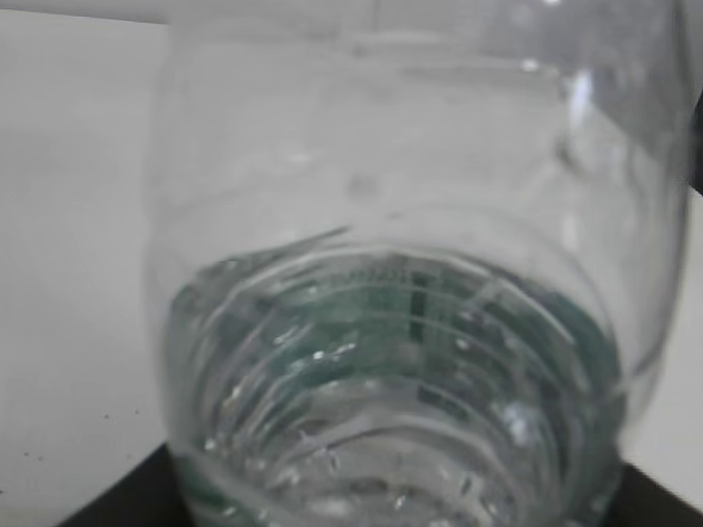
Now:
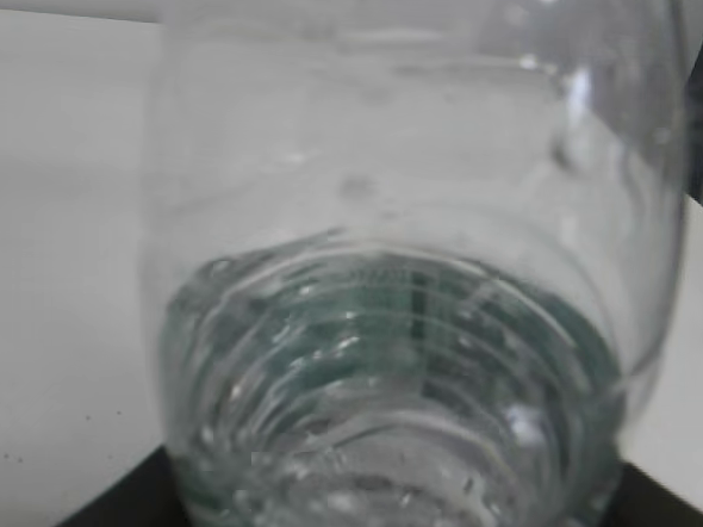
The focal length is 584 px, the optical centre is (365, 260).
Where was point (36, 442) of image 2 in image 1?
[57, 440]
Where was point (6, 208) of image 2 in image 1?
[28, 208]
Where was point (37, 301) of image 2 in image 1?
[58, 300]
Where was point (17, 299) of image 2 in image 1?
[39, 298]
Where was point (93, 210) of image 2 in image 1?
[113, 211]
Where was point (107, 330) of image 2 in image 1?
[127, 330]
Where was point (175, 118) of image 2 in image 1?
[194, 121]
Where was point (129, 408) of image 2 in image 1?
[148, 407]
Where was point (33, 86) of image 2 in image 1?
[55, 88]
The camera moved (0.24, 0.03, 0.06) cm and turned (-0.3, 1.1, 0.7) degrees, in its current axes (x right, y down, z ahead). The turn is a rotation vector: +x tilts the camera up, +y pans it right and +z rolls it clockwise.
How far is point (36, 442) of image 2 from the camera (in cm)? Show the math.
Match in image 1: (57, 440)
Lens distortion: small
With the camera's turn undone = (57, 440) rotated by (0.3, -1.1, -0.7) degrees = (45, 442)
Disparity in x = 45 - 36 = 9 px, too small to triangulate
Estimated depth ≈ 16.8 cm
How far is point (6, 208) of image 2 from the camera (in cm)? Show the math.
Match in image 1: (28, 208)
Lens distortion: small
With the camera's turn undone = (28, 208) rotated by (0.3, -1.1, -0.7) degrees = (12, 209)
Disparity in x = 12 - 6 = 6 px, too small to triangulate
Estimated depth ≈ 26.9 cm
